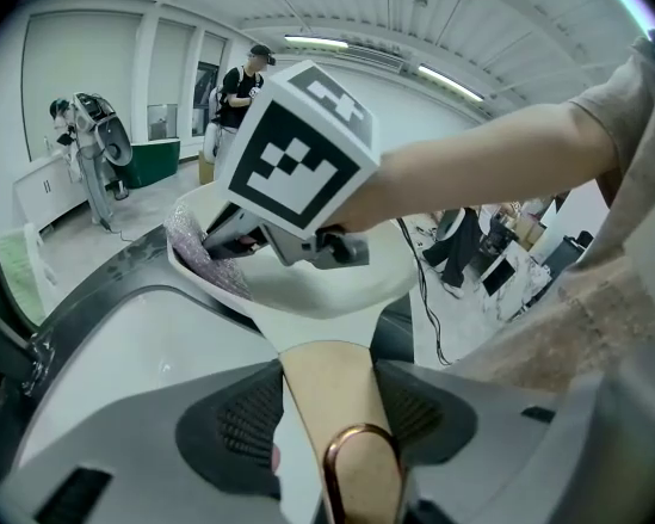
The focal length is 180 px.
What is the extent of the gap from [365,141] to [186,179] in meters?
3.214

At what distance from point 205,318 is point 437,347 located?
4.987 feet

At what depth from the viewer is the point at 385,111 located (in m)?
3.259

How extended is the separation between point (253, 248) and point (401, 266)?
0.184 m

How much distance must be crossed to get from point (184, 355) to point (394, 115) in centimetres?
488.1

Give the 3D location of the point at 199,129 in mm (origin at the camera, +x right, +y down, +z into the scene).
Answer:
(-2705, -2876, 2893)

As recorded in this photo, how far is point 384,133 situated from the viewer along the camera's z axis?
11.682 feet

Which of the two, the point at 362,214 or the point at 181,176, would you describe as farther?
the point at 181,176

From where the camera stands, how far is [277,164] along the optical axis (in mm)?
83

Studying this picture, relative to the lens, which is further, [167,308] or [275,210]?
[167,308]

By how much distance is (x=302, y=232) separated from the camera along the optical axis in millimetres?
114

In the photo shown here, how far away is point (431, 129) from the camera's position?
323.9 cm

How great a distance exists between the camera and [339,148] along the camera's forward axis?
0.081m

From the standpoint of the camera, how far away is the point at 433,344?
1.196 meters

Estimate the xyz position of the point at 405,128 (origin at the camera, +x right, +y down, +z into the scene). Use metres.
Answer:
(1.731, -3.041, 3.384)

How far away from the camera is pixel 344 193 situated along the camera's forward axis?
0.095m

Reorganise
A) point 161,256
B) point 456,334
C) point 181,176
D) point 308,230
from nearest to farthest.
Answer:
point 308,230 < point 161,256 < point 456,334 < point 181,176
